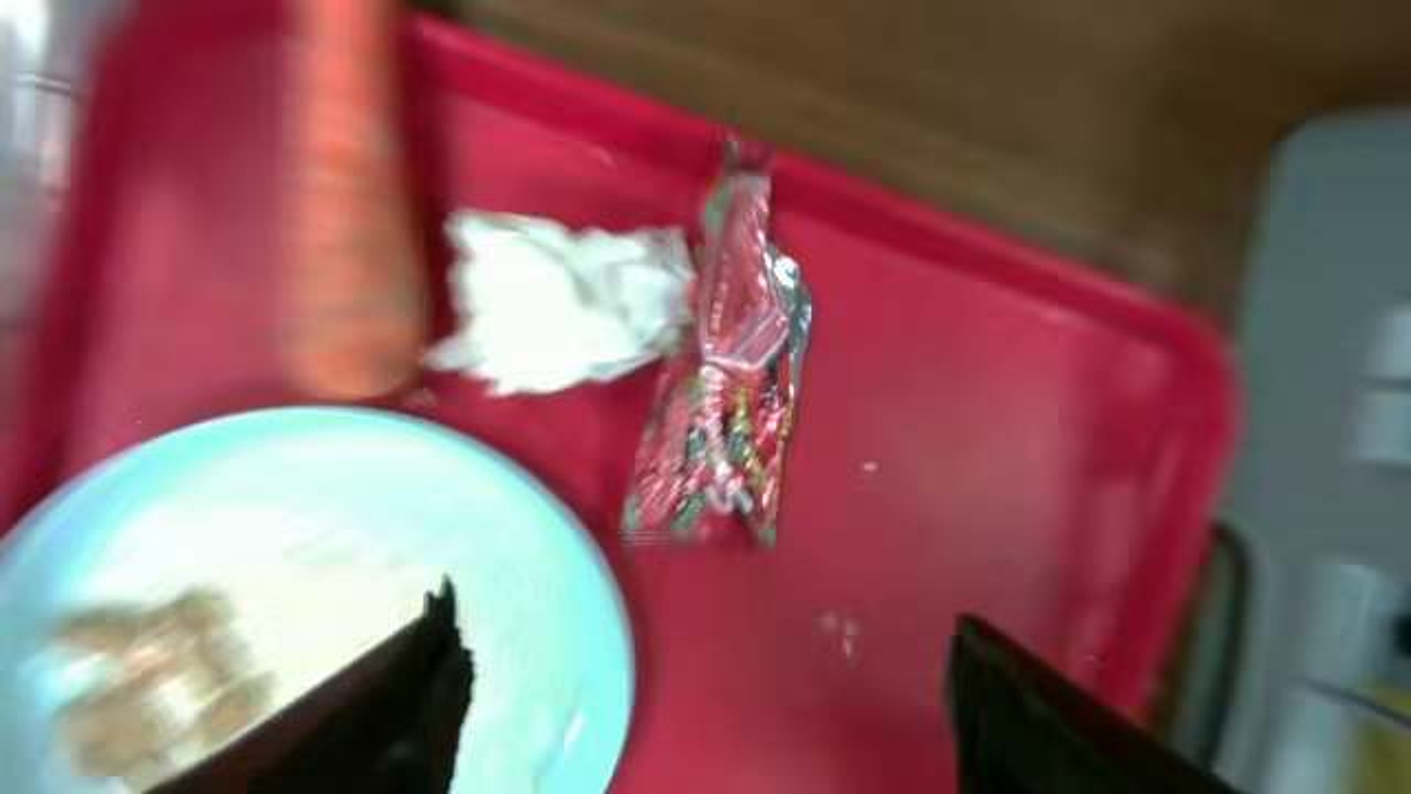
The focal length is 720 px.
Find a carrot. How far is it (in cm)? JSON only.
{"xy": [351, 221], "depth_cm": 18.6}
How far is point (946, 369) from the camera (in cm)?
26.9
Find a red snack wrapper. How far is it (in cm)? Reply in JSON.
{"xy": [724, 378], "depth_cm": 23.9}
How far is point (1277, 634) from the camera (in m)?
0.278
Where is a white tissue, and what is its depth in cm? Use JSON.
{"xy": [561, 298], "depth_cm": 20.4}
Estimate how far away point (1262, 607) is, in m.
0.284
